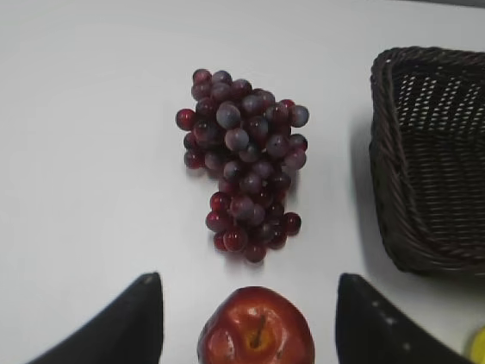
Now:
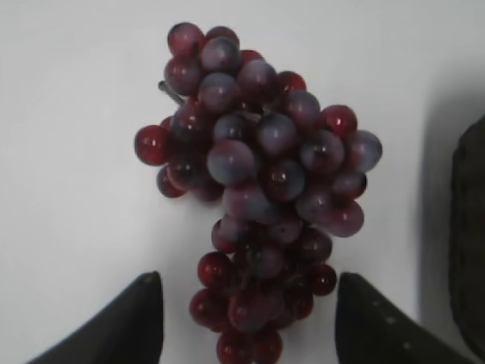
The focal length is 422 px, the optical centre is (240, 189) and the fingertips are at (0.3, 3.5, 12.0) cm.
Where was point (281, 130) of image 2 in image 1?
[254, 102]
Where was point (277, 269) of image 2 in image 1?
[258, 189]
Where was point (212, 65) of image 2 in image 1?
[217, 81]
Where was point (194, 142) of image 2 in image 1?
[208, 114]
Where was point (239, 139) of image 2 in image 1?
[232, 105]
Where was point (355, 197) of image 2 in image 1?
[300, 148]
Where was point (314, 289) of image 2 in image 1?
[286, 229]
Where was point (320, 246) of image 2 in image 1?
[283, 179]
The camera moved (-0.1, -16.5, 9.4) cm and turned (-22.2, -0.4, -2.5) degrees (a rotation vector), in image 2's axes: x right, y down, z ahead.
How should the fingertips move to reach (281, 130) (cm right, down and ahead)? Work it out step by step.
Same point in image 1: (254, 102)
Lens distortion: small
With the camera's turn undone = (254, 102) rotated by (22.2, 0.4, 2.5) degrees = (268, -93)
Parallax in y = -93 - 130 = -223 px
Pixels from centre = -93 - 189 = -282 px
Depth = (focal length · move down - pixels from centre · move ahead) / parallax = (422 · (-16.5) - (-282) · 9.4) / (-223) = (-6963 - (-2650.8)) / (-223) = -4312.2 / (-223) = 19.3 cm
Right of the camera = (x - centre x) · depth / focal length = (281 - 240) · 19.3 / 422 = 1.9 cm
Down from the camera = (y - centre y) · depth / focal length = (130 - 189) · 19.3 / 422 = -2.7 cm
Offset = (right, down, depth) - fingertips = (1.9, -2.7, 19.3) - (0.3, 3.5, 12.0) = (1.6, -6.2, 7.3) cm
Between the fingers? no
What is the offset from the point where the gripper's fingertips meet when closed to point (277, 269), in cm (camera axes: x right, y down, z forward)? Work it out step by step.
Same point in image 1: (258, 189)
Lens distortion: small
With the camera's turn undone = (258, 189) rotated by (22.2, 0.4, 2.5) degrees = (266, 18)
Parallax in y = 18 - 269 = -251 px
Pixels from centre = 18 - 189 = -171 px
Depth = (focal length · move down - pixels from centre · move ahead) / parallax = (422 · (-16.5) - (-171) · 9.4) / (-251) = (-6963 - (-1607.4)) / (-251) = -5355.6 / (-251) = 21.3 cm
Right of the camera = (x - centre x) · depth / focal length = (277 - 240) · 21.3 / 422 = 1.9 cm
Down from the camera = (y - centre y) · depth / focal length = (269 - 189) · 21.3 / 422 = 4.0 cm
Offset = (right, down, depth) - fingertips = (1.9, 4.0, 21.3) - (0.3, 3.5, 12.0) = (1.6, 0.5, 9.3) cm
Between the fingers? no
